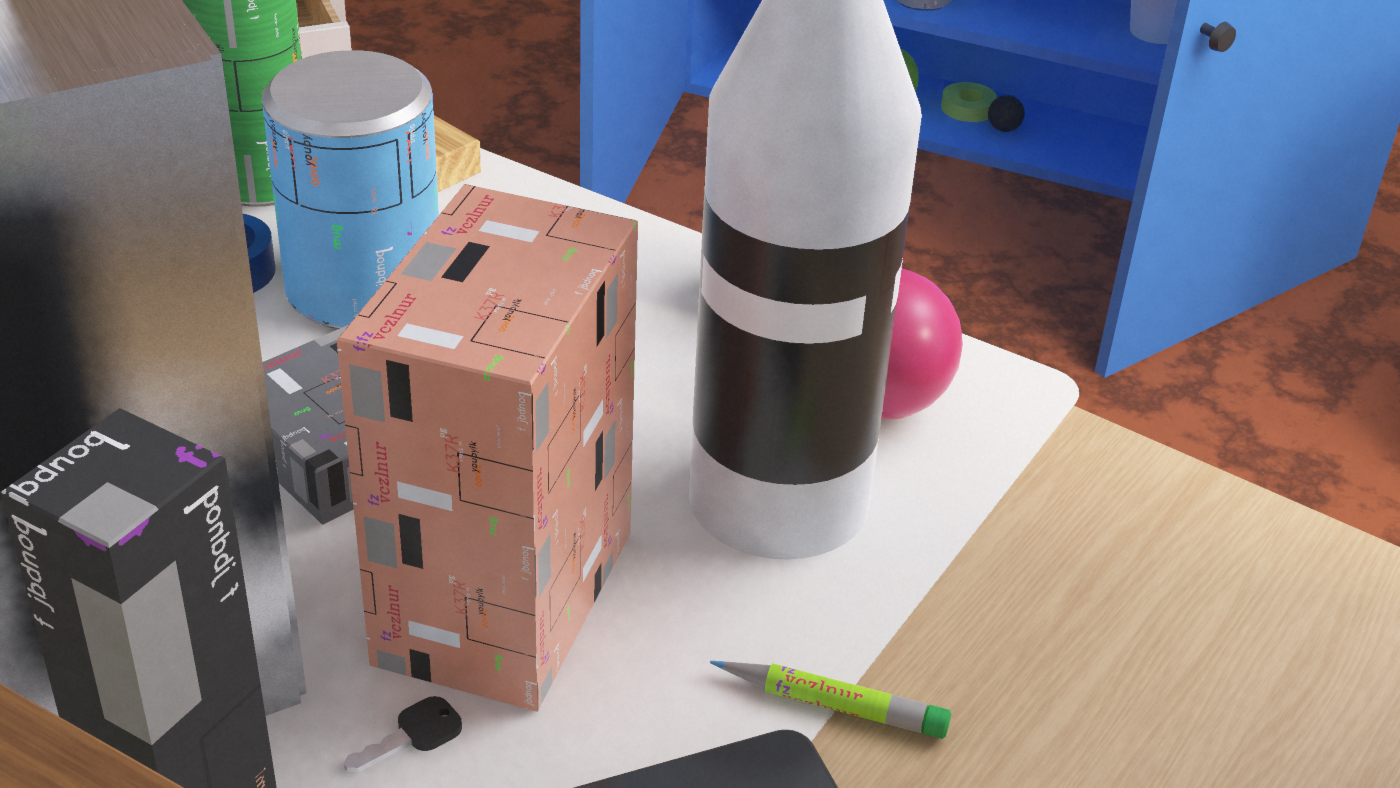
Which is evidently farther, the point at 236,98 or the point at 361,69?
the point at 236,98

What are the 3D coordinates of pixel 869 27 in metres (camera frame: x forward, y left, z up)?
(0.613, -0.057, 0.124)

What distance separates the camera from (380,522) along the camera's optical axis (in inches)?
24.78

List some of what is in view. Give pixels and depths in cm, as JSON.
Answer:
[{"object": "can", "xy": [348, 175], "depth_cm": 78.6}, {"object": "key", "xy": [412, 731], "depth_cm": 65.0}]

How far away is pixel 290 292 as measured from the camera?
2.767ft

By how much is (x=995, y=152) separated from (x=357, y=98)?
5.036 ft

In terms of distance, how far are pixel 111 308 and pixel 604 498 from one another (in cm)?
21.8

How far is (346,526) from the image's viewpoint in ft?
2.42

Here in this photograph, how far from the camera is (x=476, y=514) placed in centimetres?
61.2

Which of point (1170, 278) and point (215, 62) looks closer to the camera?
point (215, 62)

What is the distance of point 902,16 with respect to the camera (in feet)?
7.10

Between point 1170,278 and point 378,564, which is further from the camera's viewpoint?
point 1170,278

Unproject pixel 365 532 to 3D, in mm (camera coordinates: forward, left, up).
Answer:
(635, 117, -48)

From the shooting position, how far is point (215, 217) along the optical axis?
0.53m

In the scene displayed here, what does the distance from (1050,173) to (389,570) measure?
1683 mm

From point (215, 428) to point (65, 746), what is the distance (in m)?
0.20

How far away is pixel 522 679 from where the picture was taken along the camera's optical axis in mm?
655

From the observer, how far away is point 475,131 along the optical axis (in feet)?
7.36
